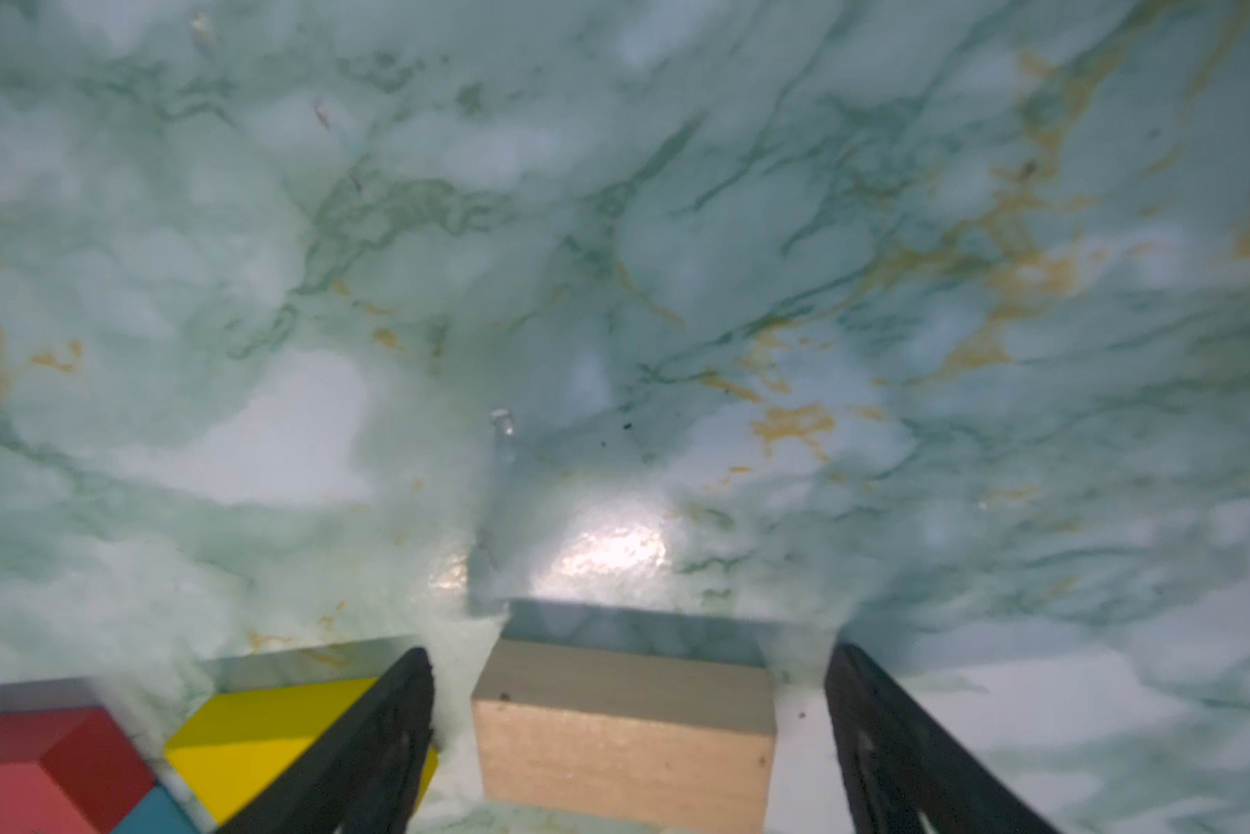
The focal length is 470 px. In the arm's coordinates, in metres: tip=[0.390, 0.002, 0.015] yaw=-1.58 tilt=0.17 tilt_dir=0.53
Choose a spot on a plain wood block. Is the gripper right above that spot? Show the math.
Plain wood block: pixel (623, 730)
Going straight down, the gripper lands at: (622, 674)
Gap right in the picture ≈ 0.001 m
Gap up in the picture ≈ -0.004 m
Picture right, in the arm's axes = (cos(yaw), sin(yaw)) = (cos(-1.58), sin(-1.58)) = (-0.009, -1.000)
Picture up, in the arm's axes = (-sin(yaw), cos(yaw)) = (1.000, -0.009)
Move = gap right · picture right + gap up · picture up = 0.001 · (-0.009, -1.000) + (-0.004) · (1.000, -0.009) = (-0.004, -0.001) m
New position = tip + move = (0.390, 0.002) + (-0.004, -0.001) = (0.386, 0.001) m
Distance to move = √((-0.004)² + (-0.001)²) = 0.004 m
Lined up (within 0.02 m)? 0.004 < 0.02, so yes
